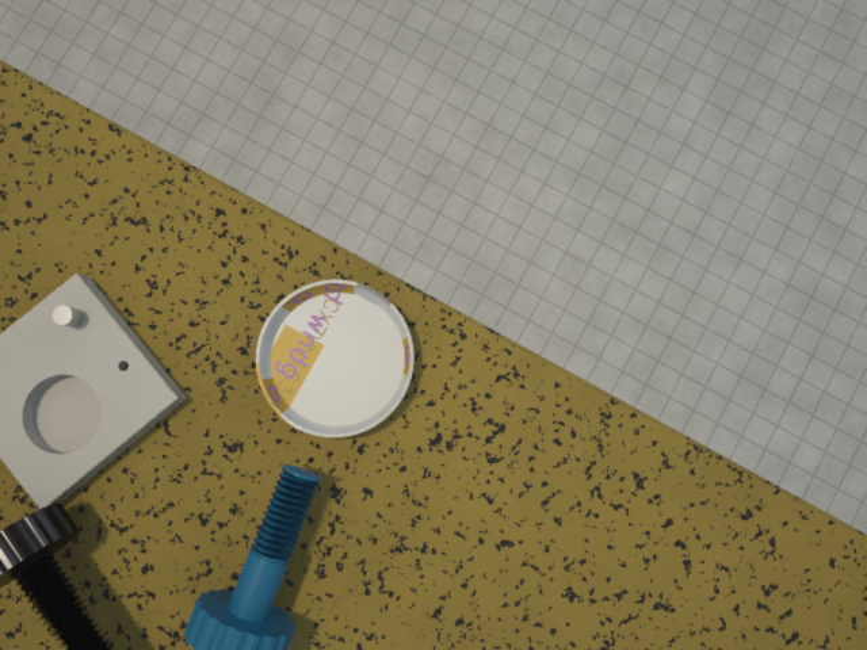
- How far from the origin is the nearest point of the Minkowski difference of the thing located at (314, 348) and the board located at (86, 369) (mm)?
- 33 millimetres
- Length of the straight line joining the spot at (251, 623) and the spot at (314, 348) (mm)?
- 106 millimetres
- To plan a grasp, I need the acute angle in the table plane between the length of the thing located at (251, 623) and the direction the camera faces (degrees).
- 20°
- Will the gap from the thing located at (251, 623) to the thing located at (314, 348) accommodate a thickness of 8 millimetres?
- Yes
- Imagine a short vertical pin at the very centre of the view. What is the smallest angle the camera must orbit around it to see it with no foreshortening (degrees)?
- 84°
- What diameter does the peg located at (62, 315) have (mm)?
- 8 millimetres
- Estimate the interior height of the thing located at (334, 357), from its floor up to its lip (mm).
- 9 millimetres
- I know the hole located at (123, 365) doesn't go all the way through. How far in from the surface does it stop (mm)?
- 6 millimetres
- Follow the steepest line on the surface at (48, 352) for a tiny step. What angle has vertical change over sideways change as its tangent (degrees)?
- 0°
